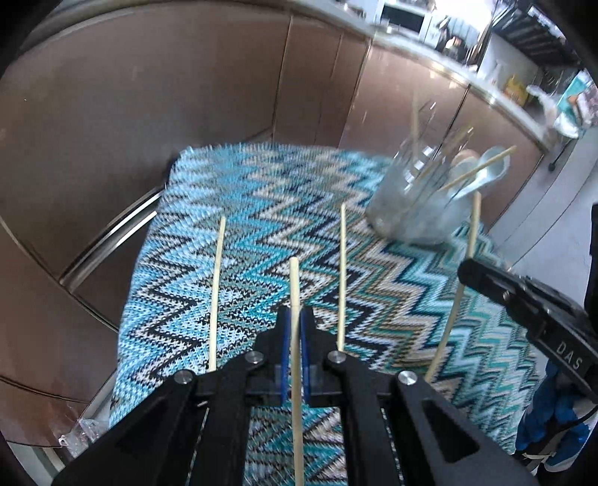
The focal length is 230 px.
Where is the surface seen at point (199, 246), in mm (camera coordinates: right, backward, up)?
(-105, -234, 6)

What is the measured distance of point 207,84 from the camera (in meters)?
0.278

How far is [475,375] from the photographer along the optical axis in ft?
0.603

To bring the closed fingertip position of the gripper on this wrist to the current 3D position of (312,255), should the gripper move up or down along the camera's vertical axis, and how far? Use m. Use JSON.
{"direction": "up", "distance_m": 0.030}

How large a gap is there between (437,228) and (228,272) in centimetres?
26.5

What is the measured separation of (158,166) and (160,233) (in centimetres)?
14.6

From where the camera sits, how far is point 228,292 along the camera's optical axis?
209 mm

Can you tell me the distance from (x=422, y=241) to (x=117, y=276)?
493 mm

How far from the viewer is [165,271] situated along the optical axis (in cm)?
20.9

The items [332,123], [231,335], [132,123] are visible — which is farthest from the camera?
[332,123]

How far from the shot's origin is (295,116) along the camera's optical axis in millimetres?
575

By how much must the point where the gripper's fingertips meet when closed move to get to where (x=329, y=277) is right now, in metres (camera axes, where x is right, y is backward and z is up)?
(0.035, -0.107, 0.008)

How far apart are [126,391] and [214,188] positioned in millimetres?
265

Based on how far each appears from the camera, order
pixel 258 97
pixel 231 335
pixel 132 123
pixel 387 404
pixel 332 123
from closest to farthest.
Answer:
pixel 387 404
pixel 231 335
pixel 132 123
pixel 258 97
pixel 332 123

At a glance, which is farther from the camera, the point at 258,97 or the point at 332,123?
the point at 332,123

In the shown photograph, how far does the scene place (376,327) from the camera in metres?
0.211

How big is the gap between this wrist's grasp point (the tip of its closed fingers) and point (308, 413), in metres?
0.102

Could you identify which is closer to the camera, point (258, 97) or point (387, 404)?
point (387, 404)

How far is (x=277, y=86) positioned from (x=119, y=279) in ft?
1.706

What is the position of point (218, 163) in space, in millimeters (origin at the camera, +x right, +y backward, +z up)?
(-120, -323, 137)

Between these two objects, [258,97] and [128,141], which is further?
[258,97]

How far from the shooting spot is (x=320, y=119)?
0.724 meters

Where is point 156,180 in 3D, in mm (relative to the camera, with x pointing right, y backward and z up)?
(-230, -314, 117)

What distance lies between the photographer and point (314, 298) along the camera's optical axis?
22.1 cm

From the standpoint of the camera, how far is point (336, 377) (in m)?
0.073

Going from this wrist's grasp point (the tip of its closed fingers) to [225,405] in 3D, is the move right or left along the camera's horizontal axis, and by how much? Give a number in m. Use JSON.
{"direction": "left", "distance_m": 0.021}

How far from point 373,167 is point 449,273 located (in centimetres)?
22.7
